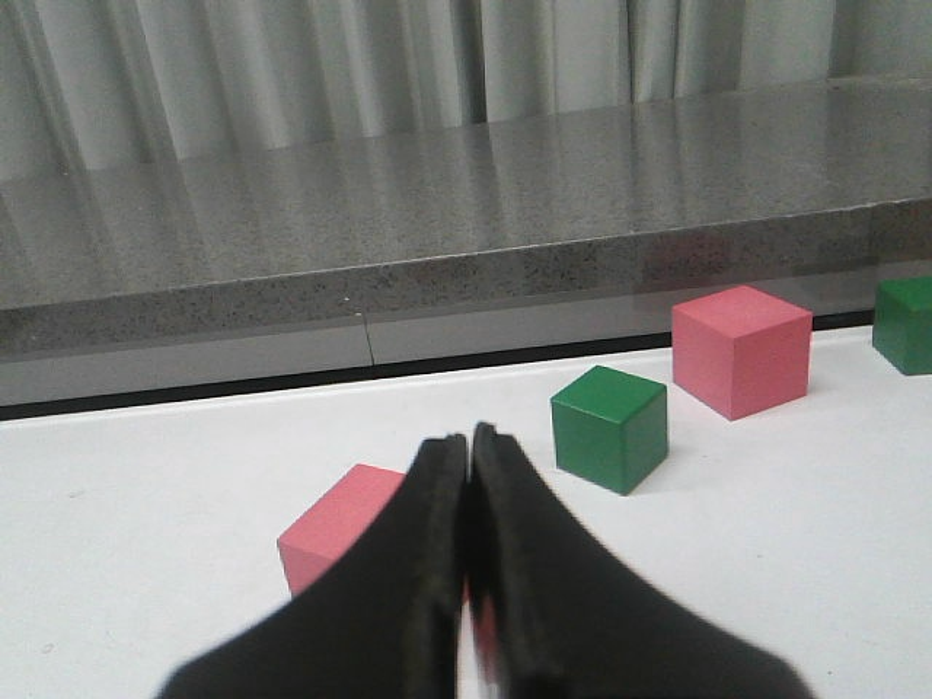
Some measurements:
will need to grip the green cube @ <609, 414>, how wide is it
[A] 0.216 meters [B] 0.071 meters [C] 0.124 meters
[B] 0.071 meters
